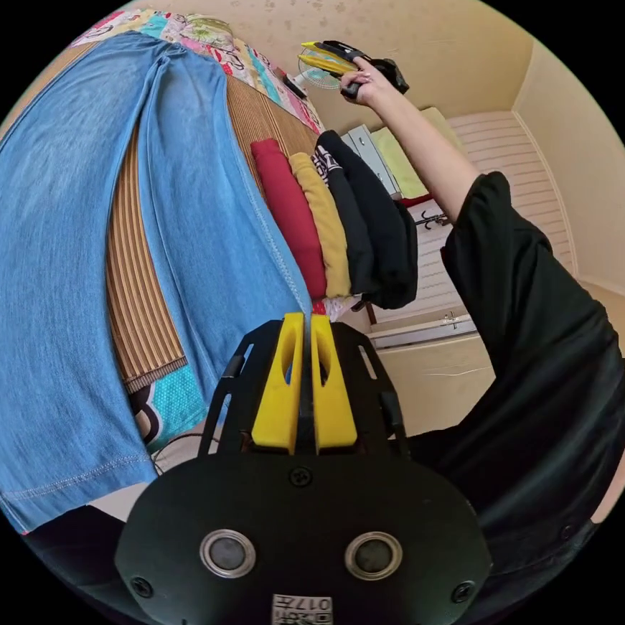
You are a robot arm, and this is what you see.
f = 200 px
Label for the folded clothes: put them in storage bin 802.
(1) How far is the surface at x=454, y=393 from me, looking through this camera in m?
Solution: 1.03 m.
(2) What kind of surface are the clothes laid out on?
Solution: A brown striped mat
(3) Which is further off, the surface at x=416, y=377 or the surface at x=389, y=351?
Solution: The surface at x=389, y=351.
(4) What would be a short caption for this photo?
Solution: Folding laundry with handheld grippers
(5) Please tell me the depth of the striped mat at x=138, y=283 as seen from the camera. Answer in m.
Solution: 0.18 m.
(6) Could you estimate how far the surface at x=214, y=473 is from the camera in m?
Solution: 0.04 m.
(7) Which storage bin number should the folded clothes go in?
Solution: 802
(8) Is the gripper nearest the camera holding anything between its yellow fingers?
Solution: No, nothing clearly held
